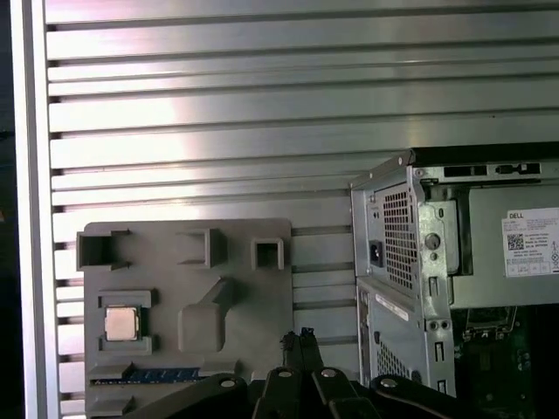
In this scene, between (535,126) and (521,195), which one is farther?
(535,126)

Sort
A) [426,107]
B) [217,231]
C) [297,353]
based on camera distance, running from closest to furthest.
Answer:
[297,353], [217,231], [426,107]

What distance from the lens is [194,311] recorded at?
0.741ft

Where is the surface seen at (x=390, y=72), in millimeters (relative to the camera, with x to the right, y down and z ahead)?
(124, -158, 384)

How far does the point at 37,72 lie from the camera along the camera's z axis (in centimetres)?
37.4

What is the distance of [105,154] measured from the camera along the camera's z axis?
0.373 meters

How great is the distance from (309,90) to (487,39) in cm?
21.3

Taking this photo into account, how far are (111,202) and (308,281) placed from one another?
230 millimetres

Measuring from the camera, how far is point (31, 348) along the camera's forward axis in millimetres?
364

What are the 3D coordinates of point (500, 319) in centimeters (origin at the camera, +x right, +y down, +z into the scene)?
(22.9, 11.0, 35.4)

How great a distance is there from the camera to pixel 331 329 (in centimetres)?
37.2

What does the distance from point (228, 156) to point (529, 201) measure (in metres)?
0.273

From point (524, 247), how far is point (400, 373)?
0.394 ft

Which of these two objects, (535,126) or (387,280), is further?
(535,126)

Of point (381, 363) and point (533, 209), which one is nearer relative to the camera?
point (533, 209)

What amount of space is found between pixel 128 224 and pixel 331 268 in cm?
22.2

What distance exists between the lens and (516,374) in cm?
35.9

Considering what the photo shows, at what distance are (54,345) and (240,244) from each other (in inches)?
8.92

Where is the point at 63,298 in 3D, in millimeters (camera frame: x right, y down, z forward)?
(-233, 92, 369)

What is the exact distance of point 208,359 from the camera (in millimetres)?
362

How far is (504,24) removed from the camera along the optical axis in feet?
1.278

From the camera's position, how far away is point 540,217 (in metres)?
0.220

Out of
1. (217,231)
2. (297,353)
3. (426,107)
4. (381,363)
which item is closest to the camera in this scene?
(297,353)
